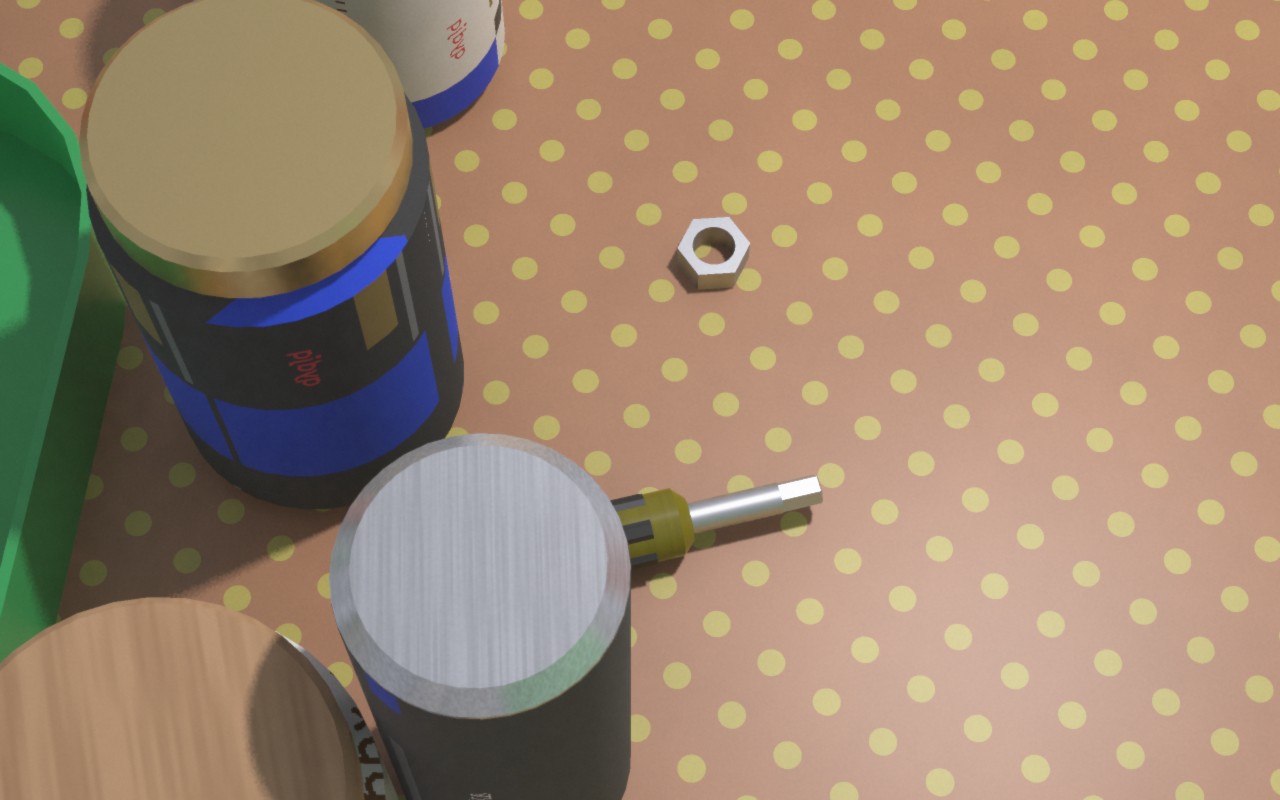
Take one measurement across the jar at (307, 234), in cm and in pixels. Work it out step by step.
Physical span ≈ 6.9 cm
Endpoints: (134, 318), (432, 175)
Span in the image = √((432 - 134)² + (318 - 175)²) = 331 px
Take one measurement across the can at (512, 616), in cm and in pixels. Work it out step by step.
Physical span ≈ 5.1 cm
Endpoints: (334, 616), (630, 616)
Span in the image = 630 - 334 = 296 px
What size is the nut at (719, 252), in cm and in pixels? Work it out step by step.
Physical span ≈ 1.8 cm
Endpoints: (677, 255), (748, 251)
Span in the image = √((748 - 677)² + (255 - 251)²) = 71 px
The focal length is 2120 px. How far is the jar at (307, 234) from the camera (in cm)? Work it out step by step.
Depth = focal length × physical span / span in the image = 2120 × 6.9 / 331 = 44.2 cm
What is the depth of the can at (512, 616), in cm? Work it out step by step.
Depth = focal length × physical span / span in the image = 2120 × 5.1 / 296 = 36.5 cm
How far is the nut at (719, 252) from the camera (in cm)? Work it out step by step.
Depth = focal length × physical span / span in the image = 2120 × 1.8 / 71 = 53.7 cm
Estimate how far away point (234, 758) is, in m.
0.396
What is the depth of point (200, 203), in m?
0.409
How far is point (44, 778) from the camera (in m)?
0.394
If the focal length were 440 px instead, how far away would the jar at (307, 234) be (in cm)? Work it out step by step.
Depth = focal length × physical span / span in the image = 440 × 6.9 / 331 = 9.2 cm
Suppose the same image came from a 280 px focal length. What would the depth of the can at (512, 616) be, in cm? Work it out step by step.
Depth = focal length × physical span / span in the image = 280 × 5.1 / 296 = 4.8 cm
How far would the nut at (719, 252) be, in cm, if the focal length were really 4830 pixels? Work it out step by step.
Depth = focal length × physical span / span in the image = 4830 × 1.8 / 71 = 122.5 cm
